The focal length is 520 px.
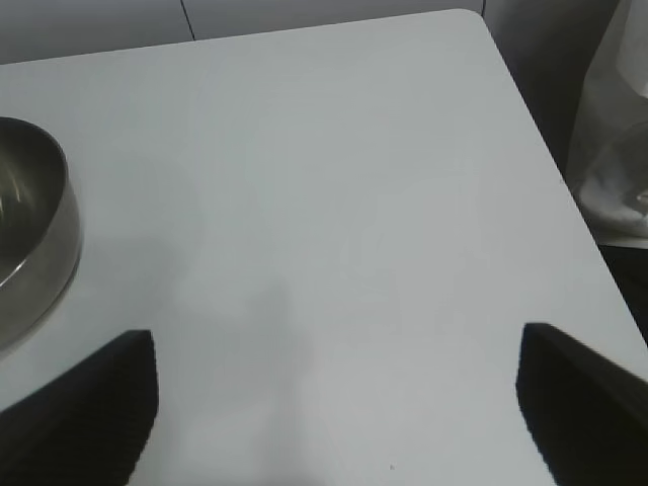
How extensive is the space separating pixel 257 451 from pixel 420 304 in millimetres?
151

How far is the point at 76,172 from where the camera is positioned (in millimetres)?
489

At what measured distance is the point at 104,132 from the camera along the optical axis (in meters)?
0.528

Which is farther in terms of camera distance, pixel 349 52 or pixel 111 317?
pixel 349 52

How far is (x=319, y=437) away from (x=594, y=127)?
0.466m

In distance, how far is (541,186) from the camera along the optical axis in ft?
1.488

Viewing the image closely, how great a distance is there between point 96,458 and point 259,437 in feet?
0.807

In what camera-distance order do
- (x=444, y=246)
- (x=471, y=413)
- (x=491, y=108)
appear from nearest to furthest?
(x=471, y=413)
(x=444, y=246)
(x=491, y=108)

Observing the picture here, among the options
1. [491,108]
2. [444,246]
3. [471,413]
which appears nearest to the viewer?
[471,413]

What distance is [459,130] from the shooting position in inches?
19.98

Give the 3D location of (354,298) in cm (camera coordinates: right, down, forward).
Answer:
(2.1, 5.0, 38.8)

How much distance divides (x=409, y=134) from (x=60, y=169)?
1.019 feet

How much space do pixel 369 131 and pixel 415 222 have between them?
12.5cm

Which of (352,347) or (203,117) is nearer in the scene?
(352,347)

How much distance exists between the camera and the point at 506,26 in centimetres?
70.1

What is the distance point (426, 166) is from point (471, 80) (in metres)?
0.146

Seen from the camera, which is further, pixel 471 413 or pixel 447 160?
pixel 447 160

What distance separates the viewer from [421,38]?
61.8cm

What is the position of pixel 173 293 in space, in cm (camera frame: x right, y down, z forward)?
(-11.7, 4.7, 39.7)

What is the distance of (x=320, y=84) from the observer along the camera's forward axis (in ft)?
1.861

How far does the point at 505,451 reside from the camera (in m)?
0.314

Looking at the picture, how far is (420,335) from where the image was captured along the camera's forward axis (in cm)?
36.6

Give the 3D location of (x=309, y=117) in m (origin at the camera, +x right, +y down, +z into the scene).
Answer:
(-0.018, -0.116, 0.531)
